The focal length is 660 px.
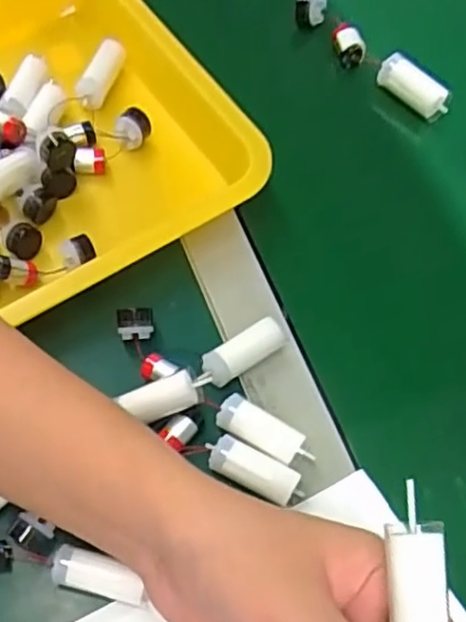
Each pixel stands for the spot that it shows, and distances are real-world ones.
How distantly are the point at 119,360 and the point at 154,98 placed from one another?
19.3 cm

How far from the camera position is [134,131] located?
0.470m

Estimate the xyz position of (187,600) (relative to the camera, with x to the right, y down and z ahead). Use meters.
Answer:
(-0.018, 0.117, 0.248)

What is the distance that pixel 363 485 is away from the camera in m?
0.359

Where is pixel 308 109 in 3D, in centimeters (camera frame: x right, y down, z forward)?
(5.7, -15.4, 58.8)

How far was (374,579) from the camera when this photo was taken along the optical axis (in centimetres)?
25.1

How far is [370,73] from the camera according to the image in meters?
0.556

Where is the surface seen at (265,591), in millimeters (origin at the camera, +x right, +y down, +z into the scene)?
(12, 102, 227)

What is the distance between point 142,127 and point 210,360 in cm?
18.1

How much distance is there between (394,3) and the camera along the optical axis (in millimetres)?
715

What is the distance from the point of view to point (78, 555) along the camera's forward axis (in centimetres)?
31.0

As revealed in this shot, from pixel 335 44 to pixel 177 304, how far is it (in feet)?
0.848

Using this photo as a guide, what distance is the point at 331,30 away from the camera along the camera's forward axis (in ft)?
1.872

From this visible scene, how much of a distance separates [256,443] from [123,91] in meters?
0.291

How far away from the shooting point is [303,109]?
59.0 cm

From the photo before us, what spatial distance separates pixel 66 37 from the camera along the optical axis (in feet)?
1.744
